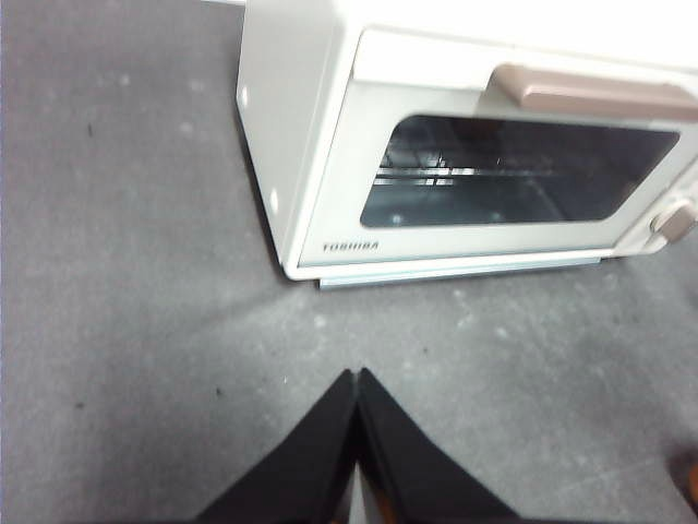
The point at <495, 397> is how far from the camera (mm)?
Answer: Roughly 349 millimeters.
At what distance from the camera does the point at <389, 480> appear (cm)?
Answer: Approximately 7.3 centimeters.
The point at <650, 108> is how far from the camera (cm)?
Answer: About 26.8 centimeters from the camera.
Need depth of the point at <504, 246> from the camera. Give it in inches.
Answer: I'd estimate 15.4 inches.
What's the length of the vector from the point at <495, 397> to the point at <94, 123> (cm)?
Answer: About 39.4 centimeters.
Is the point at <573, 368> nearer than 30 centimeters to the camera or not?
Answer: No.
